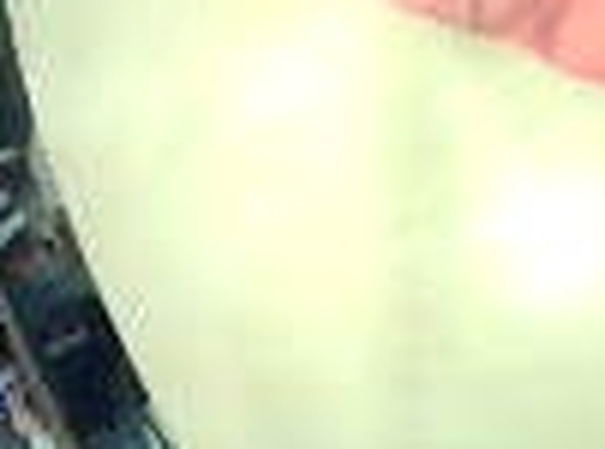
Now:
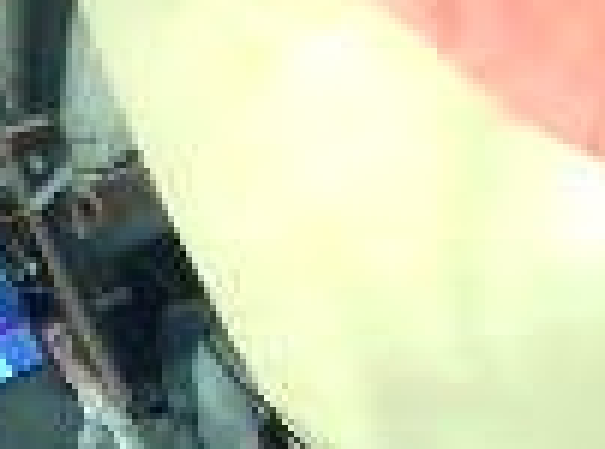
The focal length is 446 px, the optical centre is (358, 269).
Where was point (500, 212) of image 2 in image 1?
[371, 327]
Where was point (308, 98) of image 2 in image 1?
[194, 187]
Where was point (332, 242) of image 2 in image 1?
[226, 333]
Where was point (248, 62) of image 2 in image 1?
[143, 143]
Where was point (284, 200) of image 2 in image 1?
[182, 285]
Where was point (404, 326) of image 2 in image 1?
[297, 425]
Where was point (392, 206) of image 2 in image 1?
[273, 307]
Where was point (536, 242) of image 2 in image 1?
[408, 362]
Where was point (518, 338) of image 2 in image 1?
out of view
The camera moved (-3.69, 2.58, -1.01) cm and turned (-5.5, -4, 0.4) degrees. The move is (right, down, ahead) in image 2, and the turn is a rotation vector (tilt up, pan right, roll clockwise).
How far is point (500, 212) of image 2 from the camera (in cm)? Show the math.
Same point in image 1: (371, 327)
Lens distortion: small
Without the rotation = (371, 327) rotated by (5.5, 4, -0.4) degrees = (402, 284)
Disparity in x = 402 − 500 = -98 px
Pixels from centre = 402 − 358 = 44 px
Depth = (focal length × move right − pixels from centre × move ahead) ÷ disparity = (446 × (-3.69) − 44 × (-1.01)) ÷ (-98) = (-1645.74 − (-44.44)) ÷ (-98) = -1601.3 ÷ (-98) = 16.3 cm
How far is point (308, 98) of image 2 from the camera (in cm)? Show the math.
Same point in image 1: (194, 187)
Lens distortion: too large to triangulate
Depth ≈ 20.3 cm
